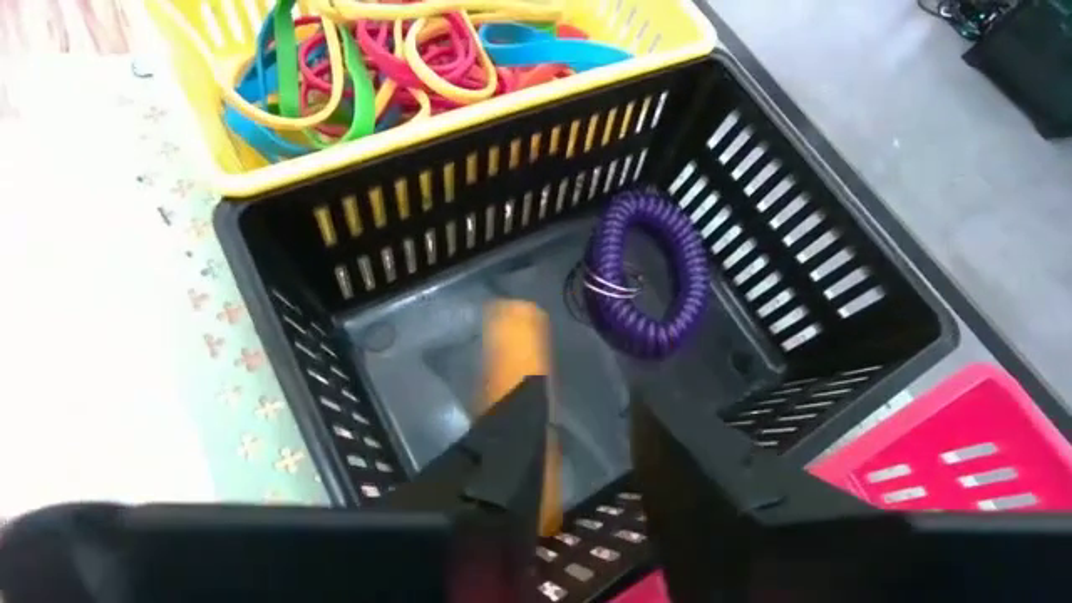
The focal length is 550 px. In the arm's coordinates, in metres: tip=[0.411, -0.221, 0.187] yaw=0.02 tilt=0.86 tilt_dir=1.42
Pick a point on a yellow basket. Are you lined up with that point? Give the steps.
Yellow basket: at (660, 27)
Going straight down, the gripper lands at: (483, 511)
Gap right in the picture ≈ 0.032 m
Gap up in the picture ≈ 0.128 m
Picture right, in the arm's axes = (cos(yaw), sin(yaw)) = (cos(0.02), sin(0.02)) = (1.000, 0.020)
Picture up, in the arm's axes = (-sin(yaw), cos(yaw)) = (-0.020, 1.000)
Move = gap right × picture right + gap up × picture up = 0.032 × (1.000, 0.020) + 0.128 × (-0.020, 1.000) = (0.029, 0.129) m
New position = tip + move = (0.411, -0.221) + (0.029, 0.129) = (0.440, -0.092) m
Distance to move = √(0.029² + 0.129²) = 0.132 m
Lined up (within 0.02 m)? 0.132 ≥ 0.02, so no
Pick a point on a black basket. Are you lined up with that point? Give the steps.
Black basket: at (831, 327)
Going straight down, the gripper lands at: (483, 511)
Gap right in the picture ≈ 0.089 m
Gap up in the picture ≈ 0.037 m
Picture right, in the arm's axes = (cos(yaw), sin(yaw)) = (cos(0.02), sin(0.02)) = (1.000, 0.020)
Picture up, in the arm's axes = (-sin(yaw), cos(yaw)) = (-0.020, 1.000)
Move = gap right × picture right + gap up × picture up = 0.089 × (1.000, 0.020) + 0.037 × (-0.020, 1.000) = (0.088, 0.039) m
New position = tip + move = (0.411, -0.221) + (0.088, 0.039) = (0.499, -0.182) m
Distance to move = √(0.088² + 0.039²) = 0.096 m
Lined up (within 0.02 m)? 0.096 ≥ 0.02, so no
